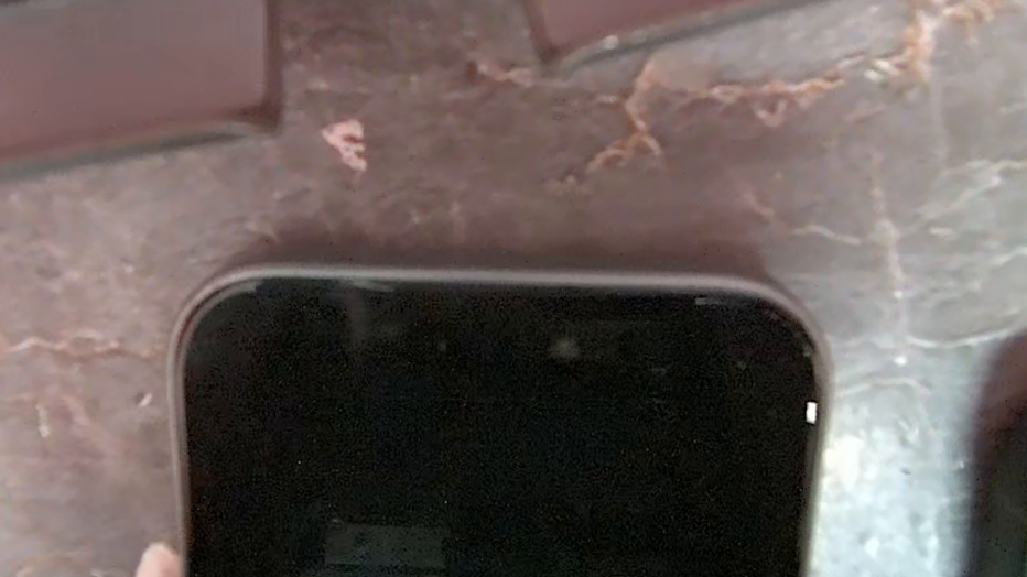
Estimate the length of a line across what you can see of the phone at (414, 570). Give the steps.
Actual span ≈ 7.3 cm
Opposite edges: (186, 570), (802, 570)
Apparent span = 802 − 186 = 616 px
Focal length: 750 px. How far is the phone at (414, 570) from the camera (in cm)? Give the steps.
Distance from the camera = focal length × actual span / apparent span = 750 × 7.3 / 616 = 8.9 cm
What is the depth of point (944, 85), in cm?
8.2
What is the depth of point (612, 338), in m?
0.09
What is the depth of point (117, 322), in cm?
9.0
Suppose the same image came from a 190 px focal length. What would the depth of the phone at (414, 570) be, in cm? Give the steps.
Distance from the camera = focal length × actual span / apparent span = 190 × 7.3 / 616 = 2.3 cm
